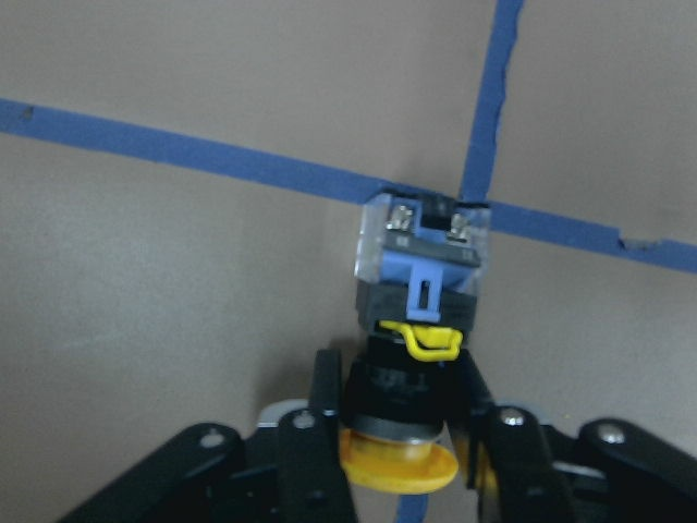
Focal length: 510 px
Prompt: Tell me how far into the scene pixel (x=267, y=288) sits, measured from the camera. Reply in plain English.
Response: From where the picture was taken, pixel (x=267, y=288) is about 6.3 inches away.

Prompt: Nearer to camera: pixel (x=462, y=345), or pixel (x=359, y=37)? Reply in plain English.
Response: Out of pixel (x=462, y=345) and pixel (x=359, y=37), closest to the camera is pixel (x=462, y=345).

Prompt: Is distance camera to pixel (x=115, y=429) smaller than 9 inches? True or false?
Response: True.

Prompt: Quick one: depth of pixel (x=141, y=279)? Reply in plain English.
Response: From the viewpoint of this photo, pixel (x=141, y=279) is 6.1 inches away.

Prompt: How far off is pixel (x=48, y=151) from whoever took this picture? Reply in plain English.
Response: The distance between the camera and pixel (x=48, y=151) comes out to 6.0 inches.

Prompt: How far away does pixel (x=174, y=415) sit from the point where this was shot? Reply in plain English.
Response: Pixel (x=174, y=415) is at a depth of 6.2 inches.

